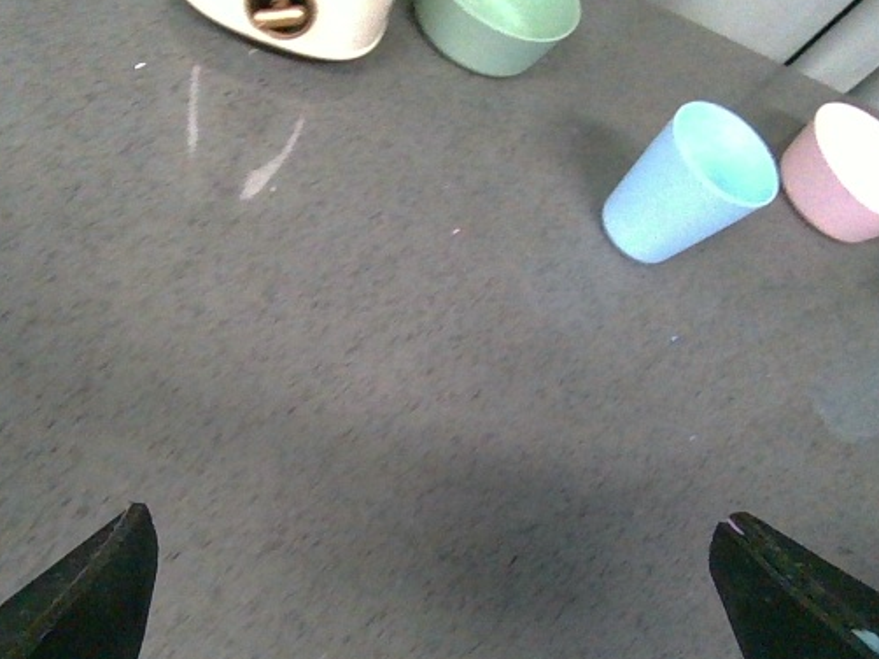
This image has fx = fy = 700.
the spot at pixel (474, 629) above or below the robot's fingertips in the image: Below.
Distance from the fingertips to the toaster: 0.362m.
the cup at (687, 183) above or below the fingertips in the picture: Above.
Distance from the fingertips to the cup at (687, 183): 0.355m.
